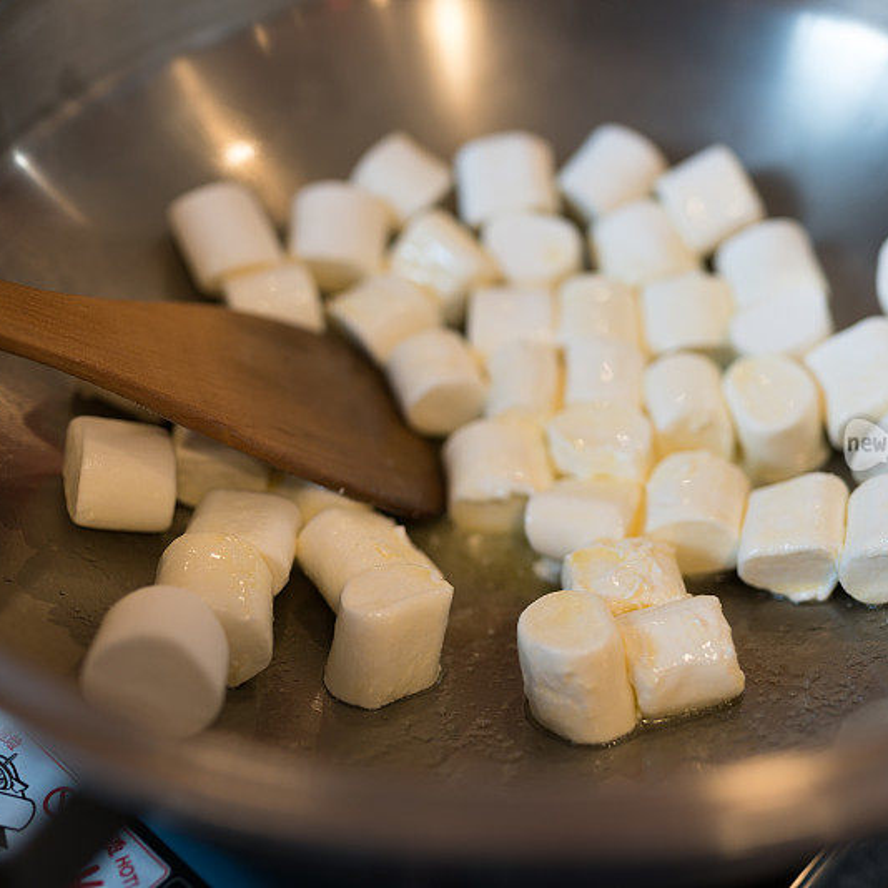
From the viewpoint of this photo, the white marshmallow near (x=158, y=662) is 24 cm away.
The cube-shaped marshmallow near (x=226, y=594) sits 27 cm from the camera.
